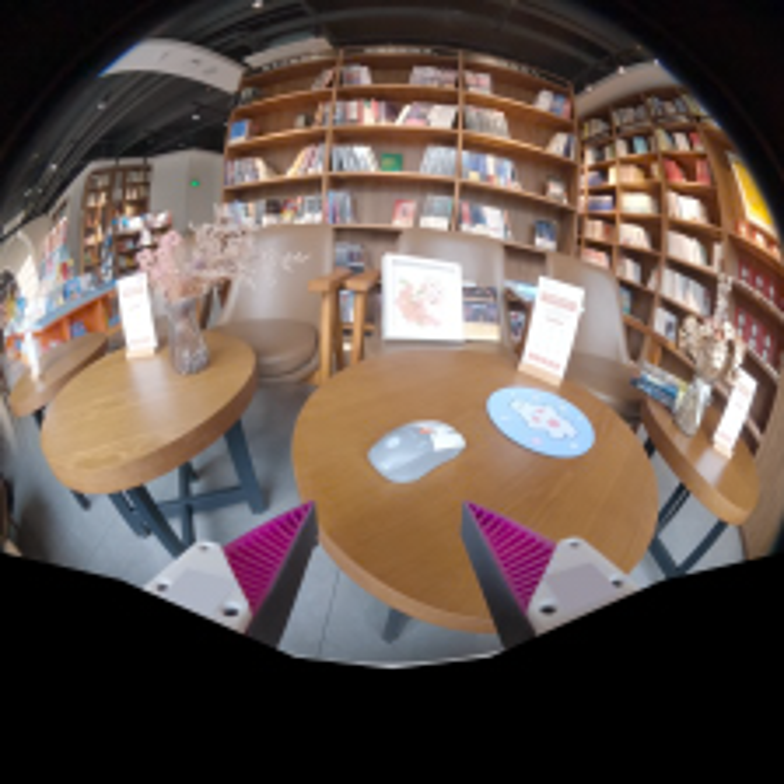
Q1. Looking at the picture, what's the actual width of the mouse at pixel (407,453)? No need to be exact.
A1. It's about 6 cm across.

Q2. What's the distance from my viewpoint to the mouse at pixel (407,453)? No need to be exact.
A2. 34 cm, roughly.

